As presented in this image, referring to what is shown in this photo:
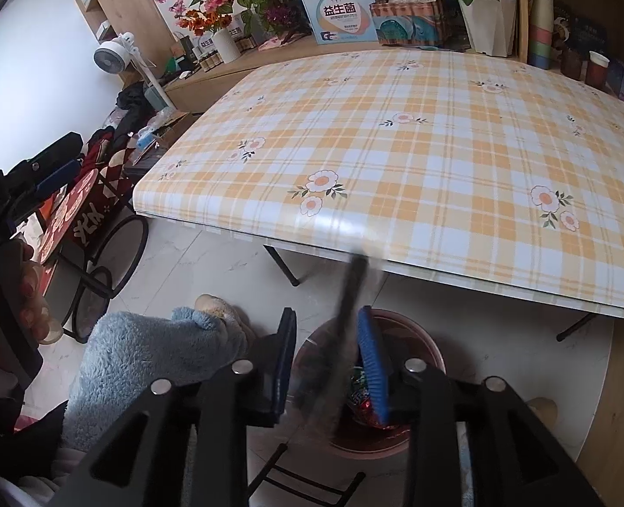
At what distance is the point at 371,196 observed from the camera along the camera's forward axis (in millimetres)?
282

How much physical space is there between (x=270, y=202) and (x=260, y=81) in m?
0.50

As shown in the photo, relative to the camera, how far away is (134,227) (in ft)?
4.47

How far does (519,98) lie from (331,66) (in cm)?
42.8

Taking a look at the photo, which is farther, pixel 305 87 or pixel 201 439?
pixel 305 87

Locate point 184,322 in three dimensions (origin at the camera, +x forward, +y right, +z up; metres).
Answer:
(0.517, -0.272, -0.147)

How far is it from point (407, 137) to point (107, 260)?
1.72 meters

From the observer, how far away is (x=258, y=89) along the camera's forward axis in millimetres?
576

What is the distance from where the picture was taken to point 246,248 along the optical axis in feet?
3.22

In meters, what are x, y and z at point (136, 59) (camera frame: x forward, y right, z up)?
(1.129, -1.167, 1.248)

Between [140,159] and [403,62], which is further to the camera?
[140,159]

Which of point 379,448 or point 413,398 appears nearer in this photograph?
point 413,398

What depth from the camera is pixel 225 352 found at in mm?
571

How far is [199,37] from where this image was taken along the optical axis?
118.9 centimetres

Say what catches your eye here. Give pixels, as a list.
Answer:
- blurred dark wrapped strip (348, 320)

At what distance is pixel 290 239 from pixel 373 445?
37.4 cm

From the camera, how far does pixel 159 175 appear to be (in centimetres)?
49.3

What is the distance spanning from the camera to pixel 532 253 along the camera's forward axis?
193mm
